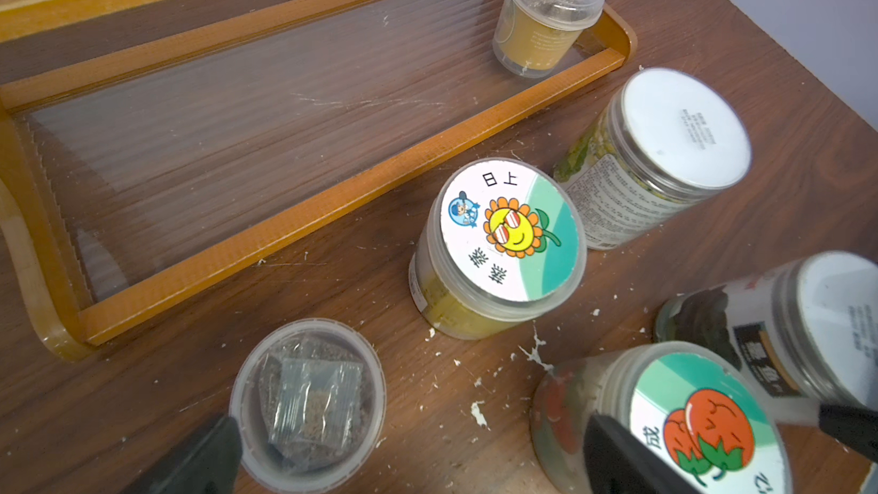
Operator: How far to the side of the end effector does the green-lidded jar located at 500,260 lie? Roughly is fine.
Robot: Right 47 millimeters
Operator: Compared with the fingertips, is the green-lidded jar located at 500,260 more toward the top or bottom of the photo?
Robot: Top
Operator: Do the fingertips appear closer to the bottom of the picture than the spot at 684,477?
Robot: No
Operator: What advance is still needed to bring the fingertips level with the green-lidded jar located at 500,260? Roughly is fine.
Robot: 90 millimeters
